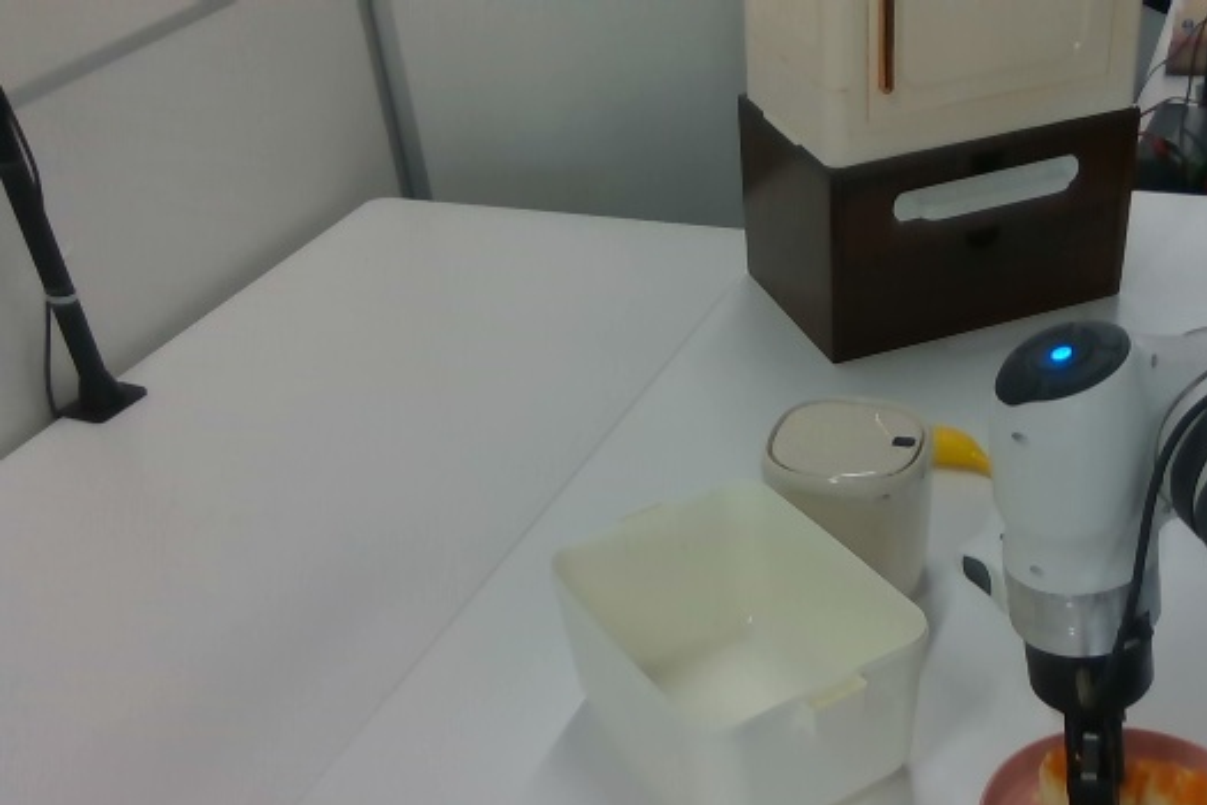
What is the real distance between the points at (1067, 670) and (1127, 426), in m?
0.167
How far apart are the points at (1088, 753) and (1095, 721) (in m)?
0.021
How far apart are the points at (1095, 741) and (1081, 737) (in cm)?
0.9
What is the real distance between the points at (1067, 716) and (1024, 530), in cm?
14.4
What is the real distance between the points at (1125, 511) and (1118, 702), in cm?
14.2
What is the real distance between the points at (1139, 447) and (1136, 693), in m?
0.175
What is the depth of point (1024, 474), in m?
0.736
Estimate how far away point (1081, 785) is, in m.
0.831
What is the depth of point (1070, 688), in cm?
82.7
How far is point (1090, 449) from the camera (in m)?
0.716
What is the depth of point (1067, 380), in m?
0.711
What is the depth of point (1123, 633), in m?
0.791
